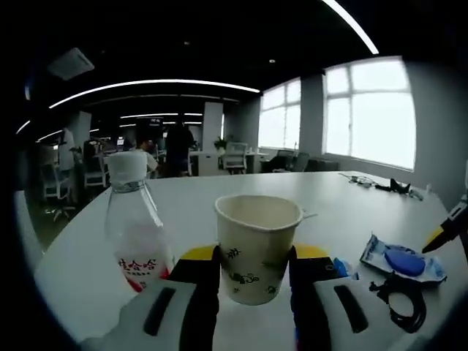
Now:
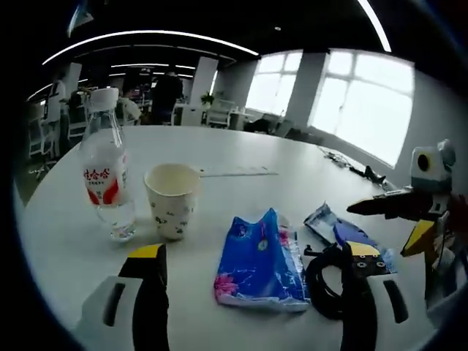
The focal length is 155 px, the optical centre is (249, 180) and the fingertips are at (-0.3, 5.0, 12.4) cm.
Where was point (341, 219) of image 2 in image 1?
[389, 244]
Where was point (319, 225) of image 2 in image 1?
[373, 258]
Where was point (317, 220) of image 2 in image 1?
[371, 254]
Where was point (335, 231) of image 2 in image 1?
[387, 258]
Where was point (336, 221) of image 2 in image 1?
[386, 249]
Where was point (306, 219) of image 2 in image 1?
[362, 256]
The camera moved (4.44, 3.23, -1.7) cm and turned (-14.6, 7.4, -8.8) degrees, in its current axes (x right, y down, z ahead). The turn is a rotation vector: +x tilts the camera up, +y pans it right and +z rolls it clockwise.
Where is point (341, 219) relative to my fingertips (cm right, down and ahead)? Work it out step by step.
Match in image 1: (389, 244)
Lens distortion: too large to triangulate
Estimated depth ≈ 29.2 cm
Right of the camera ≈ 20.5 cm
Down from the camera ≈ 8.5 cm
From the fingertips = (right, down, depth) − fingertips = (20.5, 8.5, 29.2) − (-0.3, 5.0, 12.4) = (20.8, 3.5, 16.8) cm
Between the fingers? no
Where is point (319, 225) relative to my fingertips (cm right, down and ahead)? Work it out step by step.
Match in image 1: (373, 258)
Lens distortion: too large to triangulate
Estimated depth ≈ 25.9 cm
Right of the camera ≈ 13.1 cm
Down from the camera ≈ 8.4 cm
From the fingertips = (right, down, depth) − fingertips = (13.1, 8.4, 25.9) − (-0.3, 5.0, 12.4) = (13.4, 3.4, 13.5) cm
Between the fingers? no
